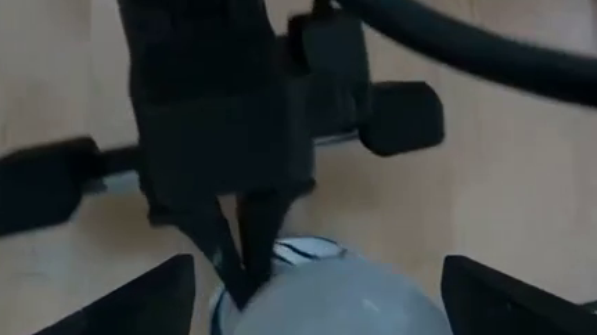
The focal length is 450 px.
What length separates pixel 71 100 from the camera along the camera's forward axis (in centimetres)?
25.6

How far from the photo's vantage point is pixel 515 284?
0.089 metres

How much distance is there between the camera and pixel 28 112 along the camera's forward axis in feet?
0.823

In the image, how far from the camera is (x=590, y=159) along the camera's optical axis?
289 millimetres

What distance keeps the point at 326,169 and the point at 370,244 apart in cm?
5.0

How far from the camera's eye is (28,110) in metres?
0.251

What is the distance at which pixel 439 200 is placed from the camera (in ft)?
0.890

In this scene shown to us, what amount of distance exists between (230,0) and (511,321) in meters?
0.127

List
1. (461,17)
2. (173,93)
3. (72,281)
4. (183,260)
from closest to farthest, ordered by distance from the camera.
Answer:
(183,260)
(173,93)
(72,281)
(461,17)

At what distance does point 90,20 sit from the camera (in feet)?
0.881

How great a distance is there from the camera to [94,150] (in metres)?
0.191

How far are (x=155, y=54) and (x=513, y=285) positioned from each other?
0.385 feet

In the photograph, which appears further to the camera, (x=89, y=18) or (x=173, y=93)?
(x=89, y=18)

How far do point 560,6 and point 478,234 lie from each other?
0.546 ft

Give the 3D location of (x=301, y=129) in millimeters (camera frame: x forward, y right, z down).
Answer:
(147, 1, -12)

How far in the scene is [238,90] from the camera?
0.139 metres

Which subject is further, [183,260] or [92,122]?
[92,122]

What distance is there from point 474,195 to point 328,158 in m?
0.090

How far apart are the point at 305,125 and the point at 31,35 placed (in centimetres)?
20.7

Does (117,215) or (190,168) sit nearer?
(190,168)

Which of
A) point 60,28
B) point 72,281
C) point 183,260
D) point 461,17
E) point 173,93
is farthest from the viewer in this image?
point 461,17

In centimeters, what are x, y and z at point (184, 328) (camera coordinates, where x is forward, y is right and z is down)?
(9.6, -2.5, 3.6)

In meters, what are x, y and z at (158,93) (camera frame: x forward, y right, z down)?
(0.137, -0.043, -0.023)
